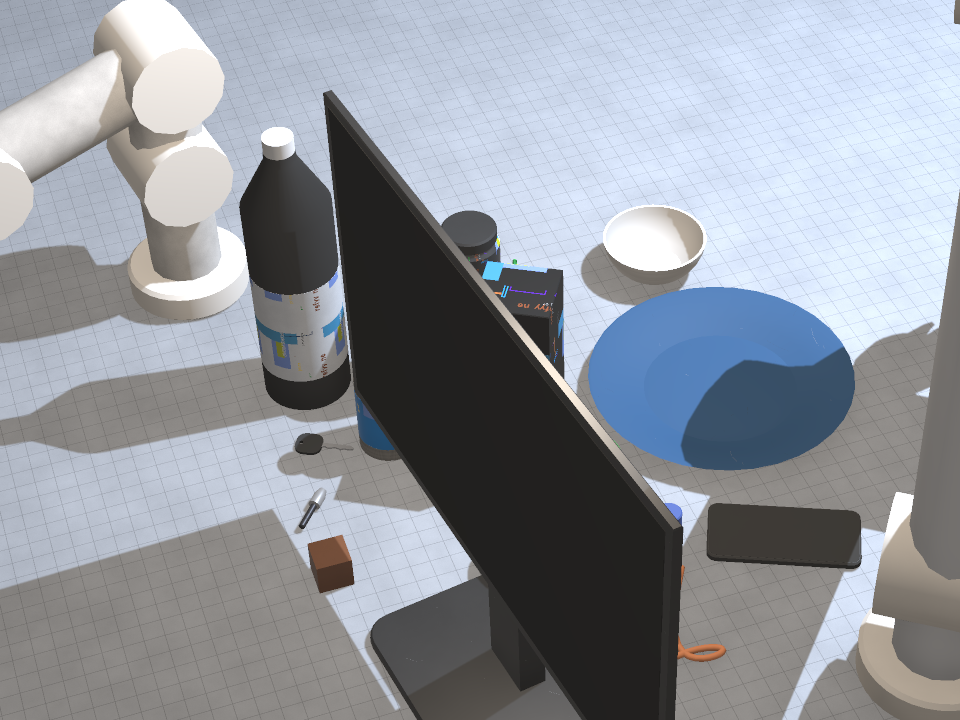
Is the bowl at pixel (654, 243) farther from the camera than the phone at pixel (784, 536)?
(A) Yes
(B) No

A

Is point (309, 708) farther from the camera than the plate at pixel (721, 378)?
(A) No
(B) Yes

A

Is point (90, 174) farther from the camera than the plug at pixel (313, 505)?
(A) No
(B) Yes

B

Is point (380, 365) farther from the camera than point (681, 75)?
(A) No
(B) Yes

A

